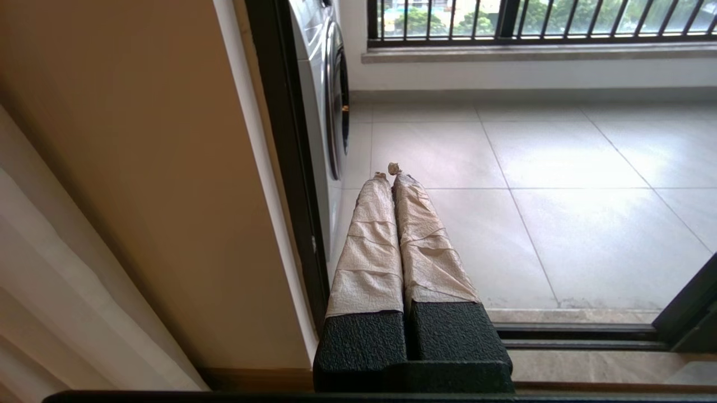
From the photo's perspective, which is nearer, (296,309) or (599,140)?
(296,309)

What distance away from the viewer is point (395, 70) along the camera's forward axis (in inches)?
90.62

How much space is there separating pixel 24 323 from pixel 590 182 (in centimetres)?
199.5

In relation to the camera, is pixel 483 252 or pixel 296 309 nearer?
pixel 296 309

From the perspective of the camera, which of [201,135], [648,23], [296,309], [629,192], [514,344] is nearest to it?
[201,135]

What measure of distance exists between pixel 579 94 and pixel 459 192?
140.6 cm

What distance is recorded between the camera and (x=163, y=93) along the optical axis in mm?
448

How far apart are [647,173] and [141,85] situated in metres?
2.12

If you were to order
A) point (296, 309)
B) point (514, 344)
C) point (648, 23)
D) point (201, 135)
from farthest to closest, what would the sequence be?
point (648, 23), point (514, 344), point (296, 309), point (201, 135)

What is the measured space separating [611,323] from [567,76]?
1.78 metres

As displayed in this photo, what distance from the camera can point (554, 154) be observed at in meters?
1.90

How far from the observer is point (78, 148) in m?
0.52

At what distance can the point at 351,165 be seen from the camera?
1814 millimetres

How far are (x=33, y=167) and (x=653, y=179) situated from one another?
221.3 cm

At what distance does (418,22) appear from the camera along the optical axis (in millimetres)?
2288

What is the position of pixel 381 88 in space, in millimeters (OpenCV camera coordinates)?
(136, -783, 2384)

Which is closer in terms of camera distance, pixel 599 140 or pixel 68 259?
pixel 68 259

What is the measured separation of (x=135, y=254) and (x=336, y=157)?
669mm

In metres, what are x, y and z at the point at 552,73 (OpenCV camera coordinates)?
(1.220, -0.859, 2.303)

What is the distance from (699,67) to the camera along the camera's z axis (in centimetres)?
224.5

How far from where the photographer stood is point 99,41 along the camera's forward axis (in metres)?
0.41

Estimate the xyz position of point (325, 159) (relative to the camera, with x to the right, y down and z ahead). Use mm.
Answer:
(-102, -138, 1040)

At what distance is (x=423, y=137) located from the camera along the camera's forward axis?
80.10 inches
